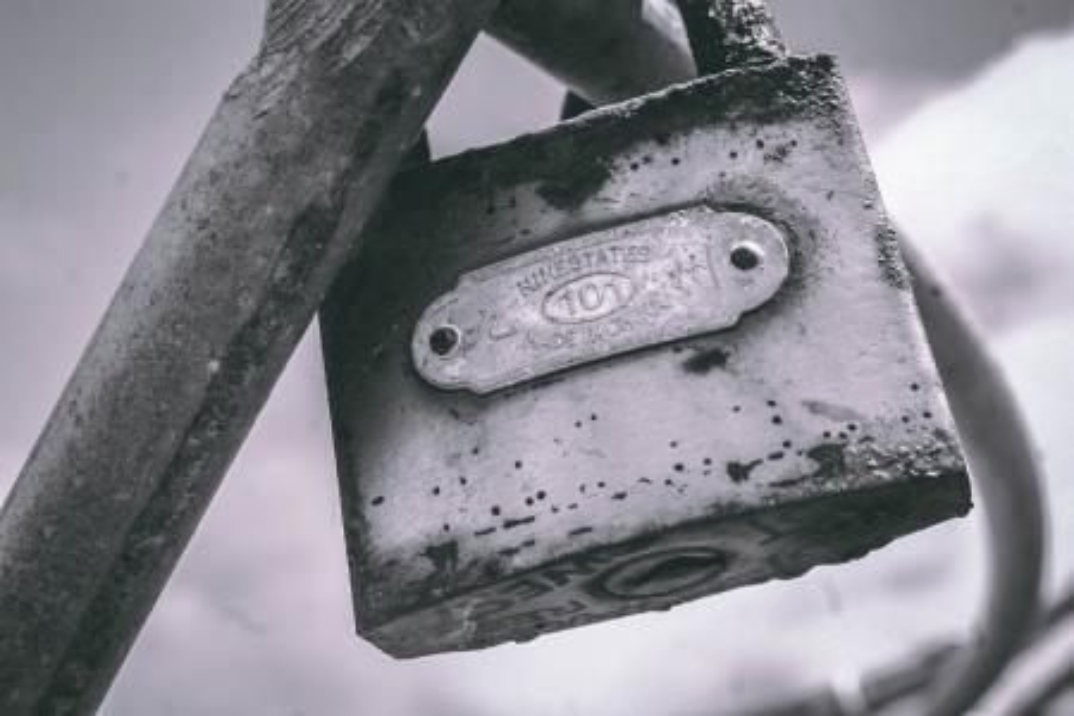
What's the depth of the oval metal nameplate in this frame, in meters?

0.157 meters

Please compute the straight-line distance between the spot at <449, 258> and the oval metal nameplate at pixel <597, 299>. Answer in meters.

0.017 meters

What distance is there between the spot at <552, 292> and the spot at <526, 492>, in meters?

0.018 meters

